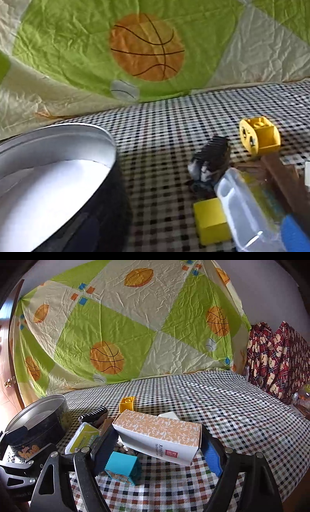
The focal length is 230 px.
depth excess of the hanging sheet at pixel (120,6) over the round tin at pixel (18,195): 6.0 inches
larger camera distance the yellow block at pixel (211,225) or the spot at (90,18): the spot at (90,18)
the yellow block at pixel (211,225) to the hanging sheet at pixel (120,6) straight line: 17.2 inches
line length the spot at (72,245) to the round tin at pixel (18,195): 10.1 inches
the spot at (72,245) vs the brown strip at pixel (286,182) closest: the spot at (72,245)
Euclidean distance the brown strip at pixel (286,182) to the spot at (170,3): 16.5 inches
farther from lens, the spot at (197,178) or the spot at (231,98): the spot at (231,98)
